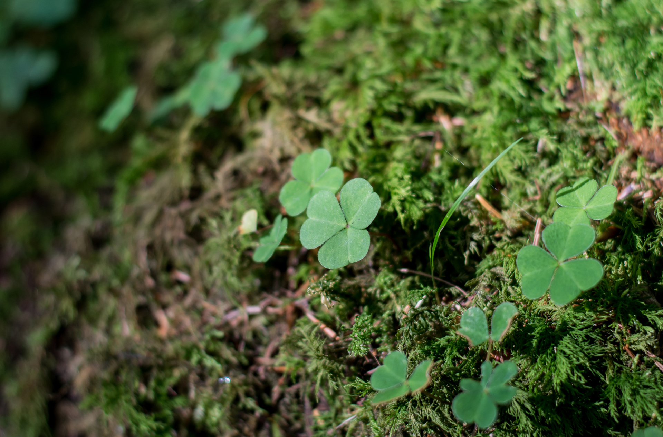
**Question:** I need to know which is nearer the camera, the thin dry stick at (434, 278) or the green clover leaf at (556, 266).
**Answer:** In the depth comparison of the thin dry stick at (434, 278) and the green clover leaf at (556, 266), the closer one is the green clover leaf.

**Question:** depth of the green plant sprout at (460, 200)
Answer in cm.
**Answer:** The green plant sprout at (460, 200) lies at roughly 16cm from the camera.

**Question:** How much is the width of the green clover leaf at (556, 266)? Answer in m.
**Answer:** The green clover leaf at (556, 266) has a width of 0.03m.

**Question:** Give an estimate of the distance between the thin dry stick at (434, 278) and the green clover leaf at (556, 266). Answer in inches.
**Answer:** In the real scene, the thin dry stick at (434, 278) and the green clover leaf at (556, 266) are separated by 2in, point to point.

